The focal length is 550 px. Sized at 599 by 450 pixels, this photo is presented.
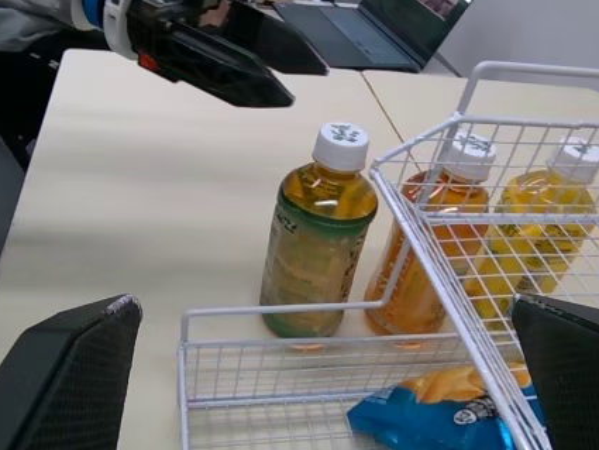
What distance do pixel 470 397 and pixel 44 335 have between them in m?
0.205

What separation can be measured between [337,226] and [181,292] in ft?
0.456

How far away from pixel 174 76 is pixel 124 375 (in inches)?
9.97

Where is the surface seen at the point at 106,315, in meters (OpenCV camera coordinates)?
(-0.030, 0.014, 0.083)

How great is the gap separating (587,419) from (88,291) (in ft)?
1.166

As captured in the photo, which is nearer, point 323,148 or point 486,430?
point 486,430

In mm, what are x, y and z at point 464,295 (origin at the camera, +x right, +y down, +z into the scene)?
(66, 28, 220)

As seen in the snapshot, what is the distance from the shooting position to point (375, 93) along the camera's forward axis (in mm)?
705

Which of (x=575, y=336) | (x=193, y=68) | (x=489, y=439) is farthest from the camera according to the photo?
(x=193, y=68)

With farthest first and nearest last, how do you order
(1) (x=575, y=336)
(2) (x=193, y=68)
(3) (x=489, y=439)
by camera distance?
(2) (x=193, y=68) → (3) (x=489, y=439) → (1) (x=575, y=336)

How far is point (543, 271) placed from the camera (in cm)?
35.3

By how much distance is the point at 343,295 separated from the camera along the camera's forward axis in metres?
0.357

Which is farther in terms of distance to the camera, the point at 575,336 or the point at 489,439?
the point at 489,439

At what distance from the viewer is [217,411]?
322 mm

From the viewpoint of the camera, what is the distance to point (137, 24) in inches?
11.74

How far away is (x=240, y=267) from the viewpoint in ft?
1.371

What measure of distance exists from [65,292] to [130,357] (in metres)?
0.311

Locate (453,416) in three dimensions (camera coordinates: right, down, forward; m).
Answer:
(0.066, 0.082, 0.232)

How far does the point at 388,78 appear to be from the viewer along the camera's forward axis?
74.4cm

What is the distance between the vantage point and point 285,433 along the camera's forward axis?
317 mm

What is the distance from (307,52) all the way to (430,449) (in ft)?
0.791

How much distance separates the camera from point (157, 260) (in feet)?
1.353

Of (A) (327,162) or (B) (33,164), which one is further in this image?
(B) (33,164)
